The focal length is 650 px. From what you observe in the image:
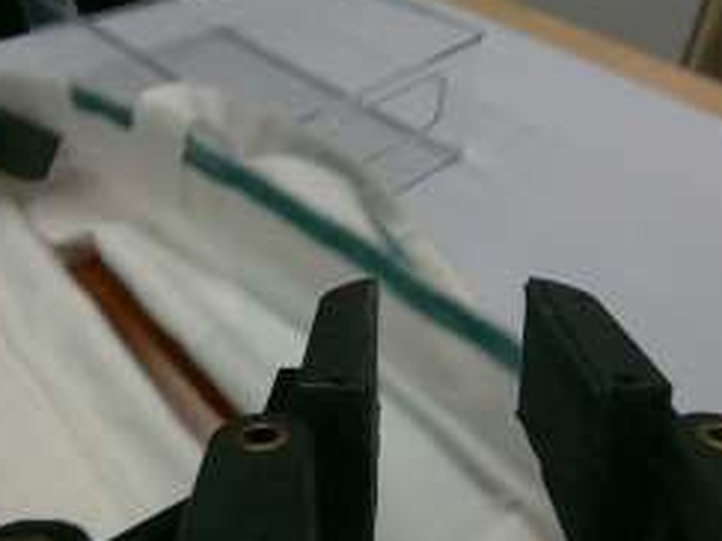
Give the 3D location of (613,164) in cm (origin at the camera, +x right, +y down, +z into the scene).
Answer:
(15.7, -6.5, 39.4)

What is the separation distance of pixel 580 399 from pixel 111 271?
228mm

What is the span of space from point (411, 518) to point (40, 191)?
207 mm

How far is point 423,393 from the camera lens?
218 millimetres

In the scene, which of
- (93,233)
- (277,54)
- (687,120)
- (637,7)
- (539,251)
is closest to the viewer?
(93,233)

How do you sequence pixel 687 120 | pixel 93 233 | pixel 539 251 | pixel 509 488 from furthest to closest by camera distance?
pixel 687 120, pixel 539 251, pixel 93 233, pixel 509 488

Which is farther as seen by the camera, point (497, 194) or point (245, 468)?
point (497, 194)

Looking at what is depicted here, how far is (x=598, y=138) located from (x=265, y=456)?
1.323 ft

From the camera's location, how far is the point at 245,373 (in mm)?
224

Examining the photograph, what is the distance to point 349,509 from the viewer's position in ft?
0.250

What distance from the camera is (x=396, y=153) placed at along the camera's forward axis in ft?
1.265

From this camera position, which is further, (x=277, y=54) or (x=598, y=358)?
(x=277, y=54)

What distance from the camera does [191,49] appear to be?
0.506 m

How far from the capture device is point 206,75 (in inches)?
18.66

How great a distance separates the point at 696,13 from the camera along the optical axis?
4.311 ft

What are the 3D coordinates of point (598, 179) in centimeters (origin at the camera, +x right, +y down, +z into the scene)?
(14.3, -5.5, 38.3)

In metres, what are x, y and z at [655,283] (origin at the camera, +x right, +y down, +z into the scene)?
(0.148, 0.007, 0.317)

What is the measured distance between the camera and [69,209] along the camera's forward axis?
279 mm

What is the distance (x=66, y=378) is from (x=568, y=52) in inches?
18.76

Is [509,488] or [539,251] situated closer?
[509,488]

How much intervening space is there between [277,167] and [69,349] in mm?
104

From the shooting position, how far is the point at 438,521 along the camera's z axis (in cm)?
19.1

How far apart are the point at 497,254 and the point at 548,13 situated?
1361 millimetres
